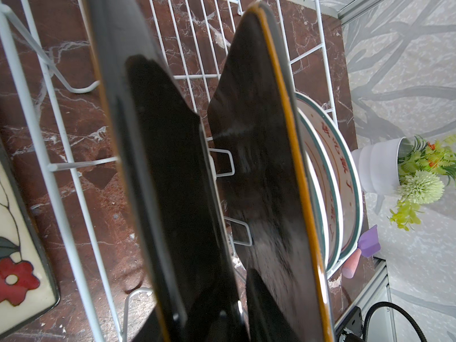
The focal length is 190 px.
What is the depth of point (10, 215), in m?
0.17
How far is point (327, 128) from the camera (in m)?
0.18
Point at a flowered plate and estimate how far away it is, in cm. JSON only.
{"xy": [313, 146], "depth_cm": 14.8}
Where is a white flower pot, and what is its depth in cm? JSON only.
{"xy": [375, 158], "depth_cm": 43.4}
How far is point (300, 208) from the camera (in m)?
0.08
